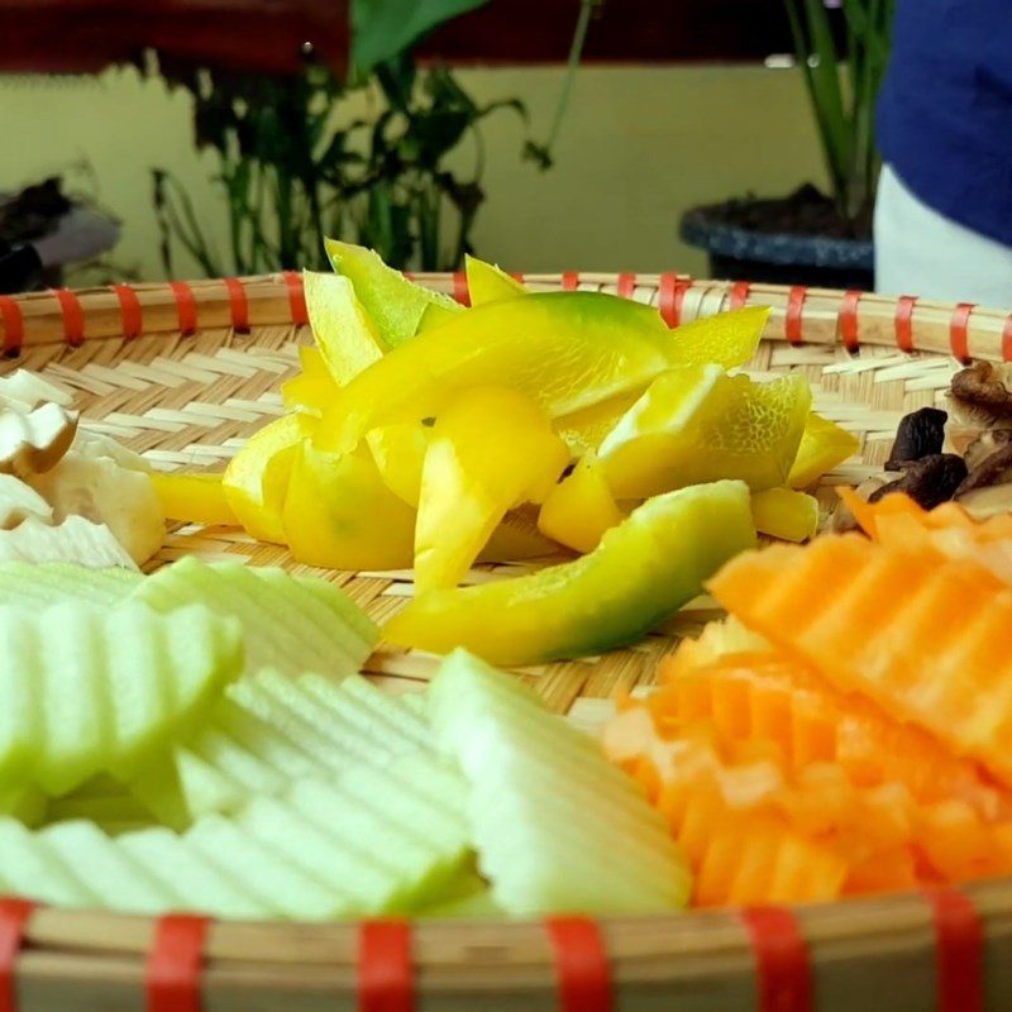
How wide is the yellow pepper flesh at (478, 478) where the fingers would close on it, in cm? approx. 2.6cm
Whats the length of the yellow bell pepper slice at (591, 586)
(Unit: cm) approx. 7.9cm
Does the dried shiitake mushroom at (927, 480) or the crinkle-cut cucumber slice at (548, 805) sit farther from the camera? the dried shiitake mushroom
